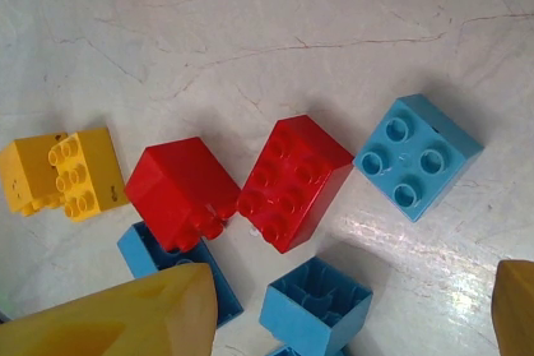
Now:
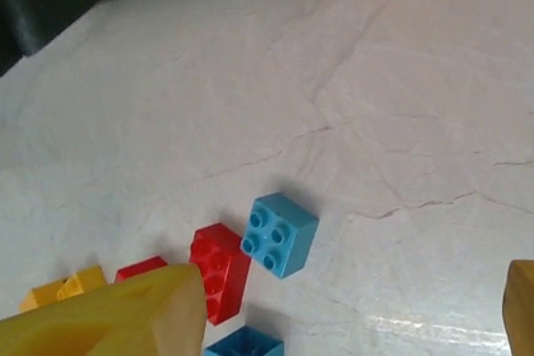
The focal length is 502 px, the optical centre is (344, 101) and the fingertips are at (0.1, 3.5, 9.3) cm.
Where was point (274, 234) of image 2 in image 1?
[426, 159]
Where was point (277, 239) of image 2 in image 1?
[431, 166]
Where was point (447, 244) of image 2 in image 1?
out of view
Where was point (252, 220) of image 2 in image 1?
[392, 129]
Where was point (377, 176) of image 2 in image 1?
out of view
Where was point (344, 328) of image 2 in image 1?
[480, 302]
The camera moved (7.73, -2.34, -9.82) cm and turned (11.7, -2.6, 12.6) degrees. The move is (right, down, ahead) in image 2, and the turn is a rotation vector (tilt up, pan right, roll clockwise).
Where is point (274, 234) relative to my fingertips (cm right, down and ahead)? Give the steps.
Match in image 1: (426, 159)
Lens distortion: small
With the camera's turn undone = (426, 159) rotated by (-11.7, 2.6, -12.6) degrees = (476, 244)
Parallax in x = 476 - 274 = 202 px
Pixels from centre = 476 - 344 = 132 px
Depth = (focal length · move right - pixels from centre · move ahead) / parallax = (502 · 7.73 - 132 · (-9.82)) / 202 = (3880.46 - (-1296.24)) / 202 = 5176.7 / 202 = 25.6 cm
Right of the camera = (x - centre x) · depth / focal length = (274 - 344) · 25.6 / 502 = -3.6 cm
Down from the camera = (y - centre y) · depth / focal length = (234 - 101) · 25.6 / 502 = 6.8 cm
Offset = (right, down, depth) - fingertips = (-3.6, 6.8, 25.6) - (0.1, 3.5, 9.3) = (-3.7, 3.3, 16.3) cm
Between the fingers? no
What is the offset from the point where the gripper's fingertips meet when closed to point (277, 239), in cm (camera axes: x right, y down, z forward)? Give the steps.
Match in image 1: (431, 166)
Lens distortion: small
With the camera's turn undone = (431, 166) rotated by (-11.7, 2.6, -12.6) degrees = (484, 250)
Parallax in x = 484 - 277 = 207 px
Pixels from centre = 484 - 344 = 140 px
Depth = (focal length · move right - pixels from centre · move ahead) / parallax = (502 · 7.73 - 140 · (-9.82)) / 207 = (3880.46 - (-1374.8)) / 207 = 5255.26 / 207 = 25.4 cm
Right of the camera = (x - centre x) · depth / focal length = (277 - 344) · 25.4 / 502 = -3.4 cm
Down from the camera = (y - centre y) · depth / focal length = (239 - 101) · 25.4 / 502 = 7.0 cm
Offset = (right, down, depth) - fingertips = (-3.4, 7.0, 25.4) - (0.1, 3.5, 9.3) = (-3.5, 3.5, 16.1) cm
Between the fingers? no
